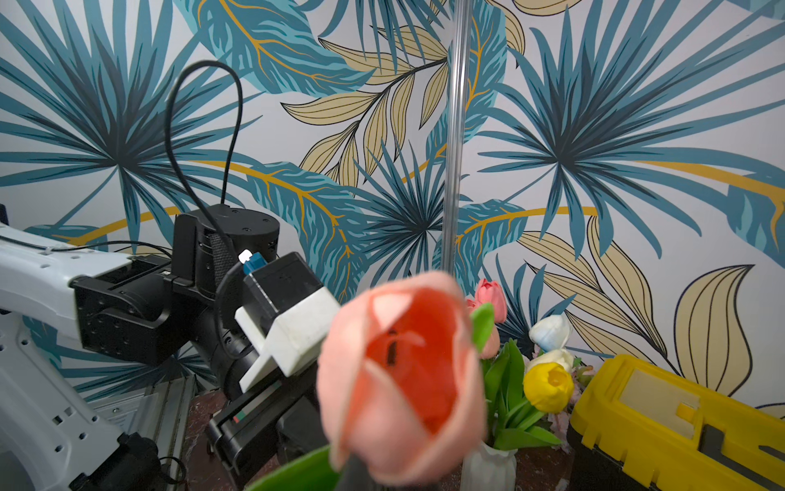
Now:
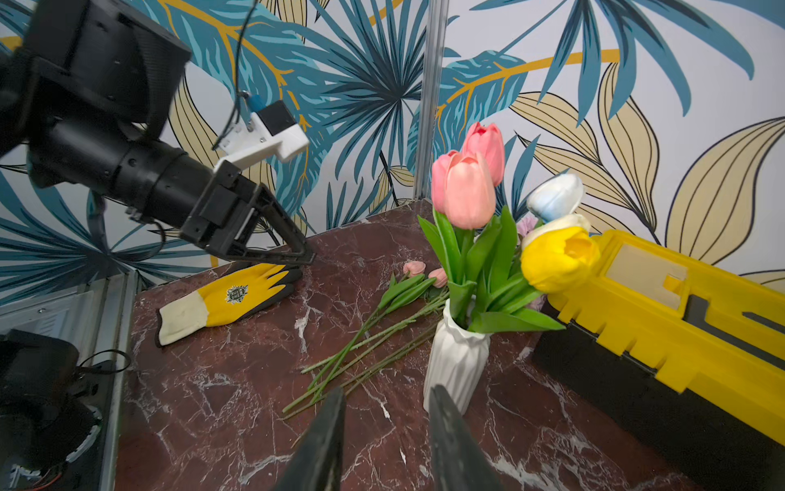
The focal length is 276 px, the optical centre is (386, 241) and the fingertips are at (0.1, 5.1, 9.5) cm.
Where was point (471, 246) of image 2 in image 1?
[488, 369]
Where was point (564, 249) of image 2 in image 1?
[548, 379]
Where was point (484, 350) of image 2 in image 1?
[510, 470]
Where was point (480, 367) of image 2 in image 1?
[508, 489]
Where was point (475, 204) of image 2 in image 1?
[484, 341]
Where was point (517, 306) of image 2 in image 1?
[529, 423]
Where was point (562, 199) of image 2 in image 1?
[554, 335]
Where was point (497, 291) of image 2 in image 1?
[512, 409]
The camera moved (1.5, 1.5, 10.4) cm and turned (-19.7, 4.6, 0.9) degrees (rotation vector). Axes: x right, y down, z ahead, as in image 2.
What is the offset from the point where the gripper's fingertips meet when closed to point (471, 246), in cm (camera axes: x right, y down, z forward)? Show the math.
In image 1: (488, 369)
Lens distortion: small, but non-square pixels can throw off triangulation
Estimated depth ≈ 22.5 cm
Right of the camera = (x - centre x) · depth / focal length = (471 - 386) · 22.5 / 276 = 6.9 cm
Down from the camera = (y - centre y) · depth / focal length = (246 - 241) · 22.5 / 276 = 0.4 cm
From the fingertips = (right, down, depth) - fingertips = (6.9, 0.4, 22.5) - (0.1, 5.1, 9.5) = (6.8, -4.7, 13.0) cm
Would closing now pinch that exact spot? no
